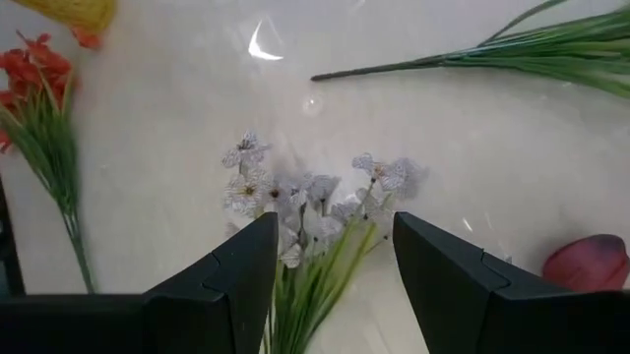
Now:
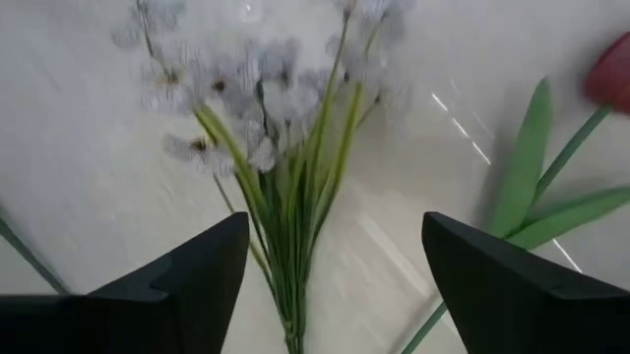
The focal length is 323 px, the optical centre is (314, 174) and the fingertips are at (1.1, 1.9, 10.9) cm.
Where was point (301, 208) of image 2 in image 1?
[308, 303]
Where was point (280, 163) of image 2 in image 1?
[302, 265]
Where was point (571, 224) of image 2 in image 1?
out of view
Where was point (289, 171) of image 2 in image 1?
[307, 272]
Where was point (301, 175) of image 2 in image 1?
[316, 278]
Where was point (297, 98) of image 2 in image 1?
[326, 224]
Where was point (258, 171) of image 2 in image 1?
[284, 266]
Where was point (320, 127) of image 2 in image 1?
[337, 247]
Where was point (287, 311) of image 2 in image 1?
out of view
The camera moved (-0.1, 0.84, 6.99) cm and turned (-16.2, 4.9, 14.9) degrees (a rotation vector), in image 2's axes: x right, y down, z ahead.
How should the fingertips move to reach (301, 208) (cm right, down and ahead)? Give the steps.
Match in image 1: (308, 303)
Lens distortion: small
Corrected for the turn = (308, 303) rotated by (16.2, -4.9, -14.9) degrees = (302, 207)
Parallax in x = 302 - 301 = 1 px, too small to triangulate
Depth by eye ~ 18.6 cm
Right of the camera = (x - centre x) * depth / focal length = (301 - 314) * 18.6 / 323 = -0.7 cm
Down from the camera = (y - centre y) * depth / focal length = (208 - 174) * 18.6 / 323 = 2.0 cm
Offset = (right, down, depth) - fingertips = (-0.7, 2.0, 18.6) - (1.1, 1.9, 10.9) = (-1.8, 0.1, 7.7) cm
Between the fingers? no
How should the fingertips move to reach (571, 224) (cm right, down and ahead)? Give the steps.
Match in image 1: out of view, so can't triangulate
Depth by eye ~ 16.2 cm
Right of the camera ~ 13.1 cm
Down from the camera ~ 2.6 cm
Offset = (right, down, depth) - fingertips = (13.1, 2.6, 16.2) - (1.1, 1.9, 10.9) = (12.0, 0.7, 5.3) cm
Between the fingers? no
